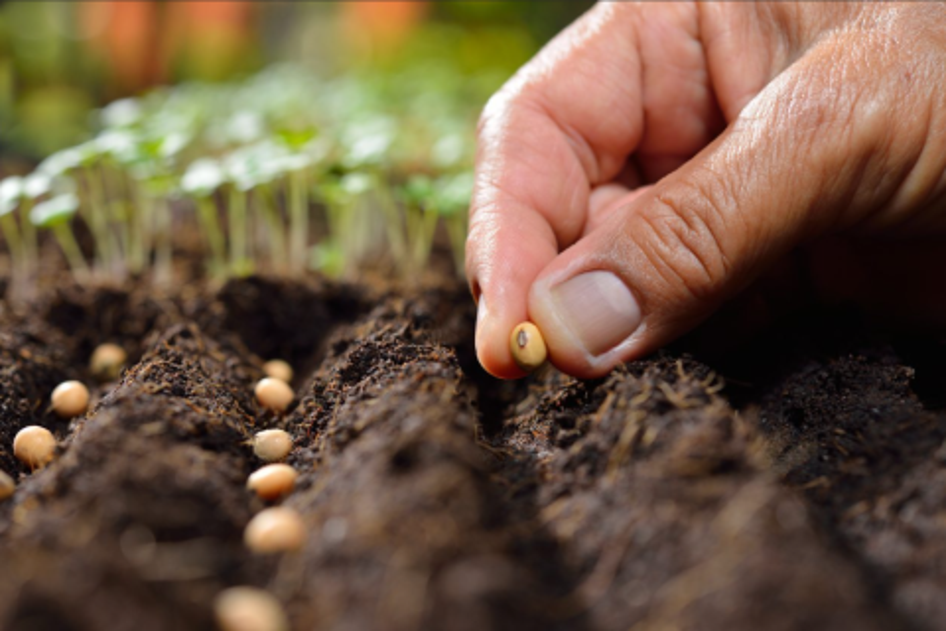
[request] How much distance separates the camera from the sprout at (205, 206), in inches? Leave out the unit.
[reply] 12.1
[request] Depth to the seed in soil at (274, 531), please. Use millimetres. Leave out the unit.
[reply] 168
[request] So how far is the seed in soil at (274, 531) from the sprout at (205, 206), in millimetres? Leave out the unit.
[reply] 159
